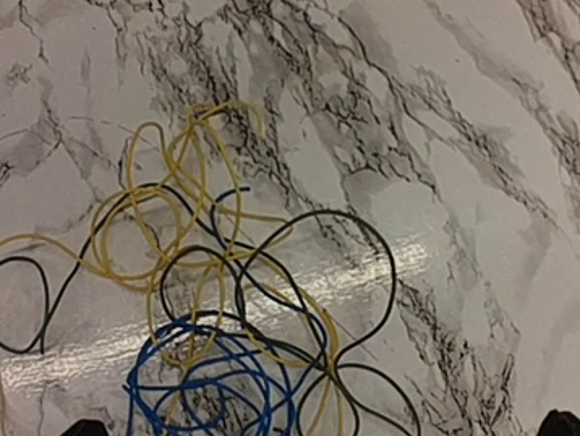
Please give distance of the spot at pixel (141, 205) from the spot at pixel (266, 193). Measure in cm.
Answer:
Close to 6.7cm.
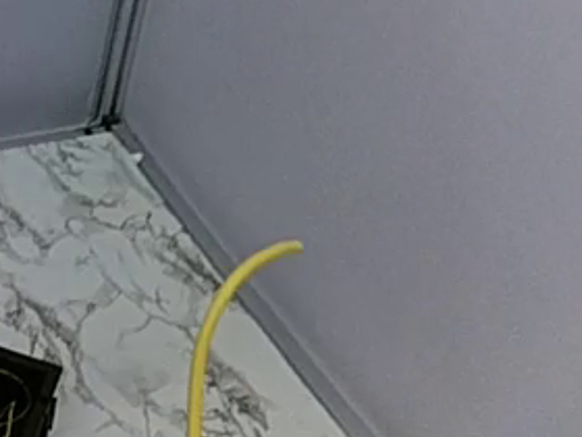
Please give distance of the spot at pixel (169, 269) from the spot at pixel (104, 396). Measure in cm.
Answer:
Close to 17.8cm.
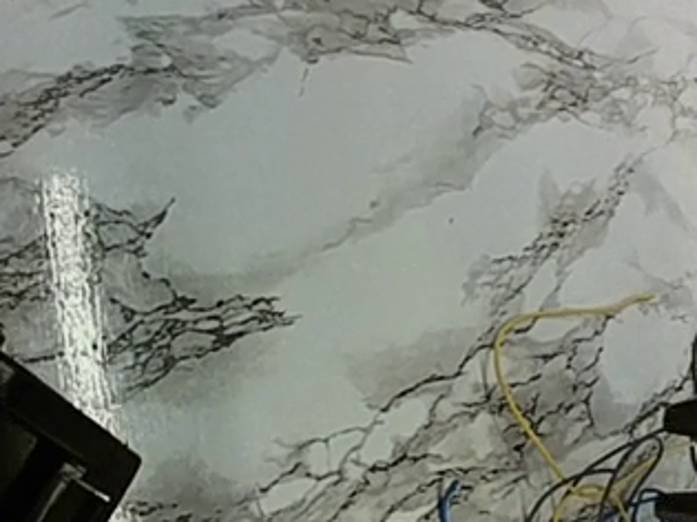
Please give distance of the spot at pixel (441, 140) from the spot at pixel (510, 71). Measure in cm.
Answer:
Close to 5.6cm.
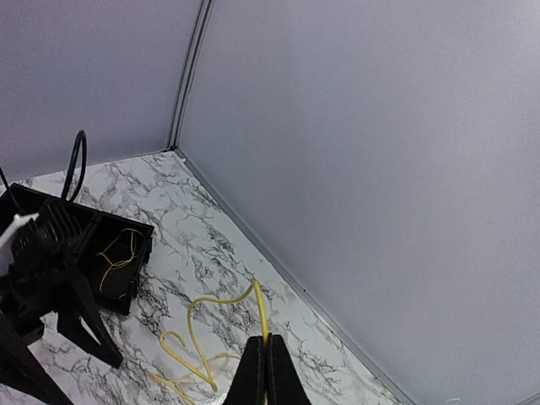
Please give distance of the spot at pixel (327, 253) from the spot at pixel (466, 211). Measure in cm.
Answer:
Close to 30.3cm.
